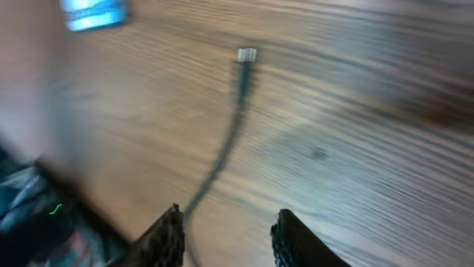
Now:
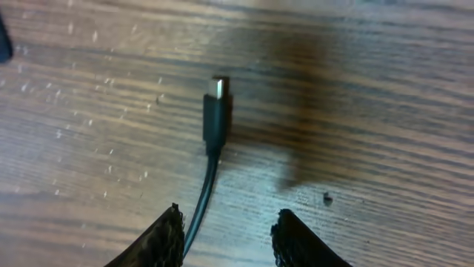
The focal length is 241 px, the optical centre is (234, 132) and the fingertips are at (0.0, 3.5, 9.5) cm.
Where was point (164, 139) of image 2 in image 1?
[211, 89]
